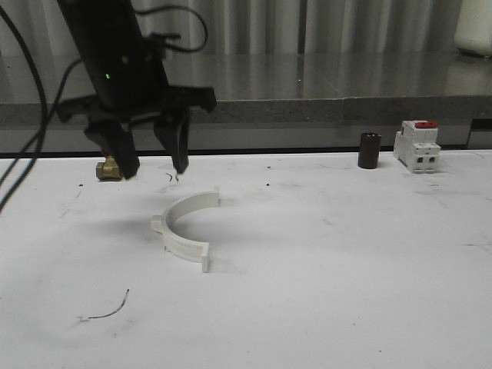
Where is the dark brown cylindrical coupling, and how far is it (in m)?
(368, 151), 0.578 m
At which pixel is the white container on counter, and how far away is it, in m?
(473, 31), 1.013 m
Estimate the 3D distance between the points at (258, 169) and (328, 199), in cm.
14.2
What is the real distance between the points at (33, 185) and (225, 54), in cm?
83.1
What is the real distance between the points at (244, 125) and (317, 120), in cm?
12.1
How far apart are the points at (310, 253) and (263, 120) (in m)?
0.296
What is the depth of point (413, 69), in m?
1.245
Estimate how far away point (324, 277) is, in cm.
36.2
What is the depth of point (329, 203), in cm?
49.4
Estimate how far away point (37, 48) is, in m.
1.270
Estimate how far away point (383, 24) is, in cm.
118.9
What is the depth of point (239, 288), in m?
0.349
